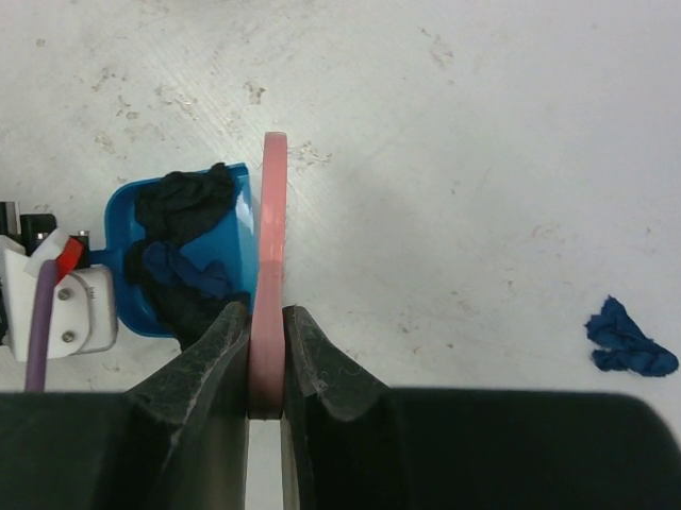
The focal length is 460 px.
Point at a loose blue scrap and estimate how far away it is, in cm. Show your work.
Position in the image: (629, 342)
Edge pixels: (605, 371), (642, 332)
Size in the image = √((642 - 605)² + (371 - 332)²) = 54 px
True size ≈ 4.6 cm
Distance from the camera = focal length × true size / size in the image = 460 × 4.6 / 54 = 39.2 cm
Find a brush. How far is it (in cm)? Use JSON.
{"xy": [271, 213], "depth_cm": 17.7}
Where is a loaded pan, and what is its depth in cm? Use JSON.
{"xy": [119, 228], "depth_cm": 36.8}
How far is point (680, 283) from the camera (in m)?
0.39
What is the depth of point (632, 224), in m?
0.39
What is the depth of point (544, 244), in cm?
39.3
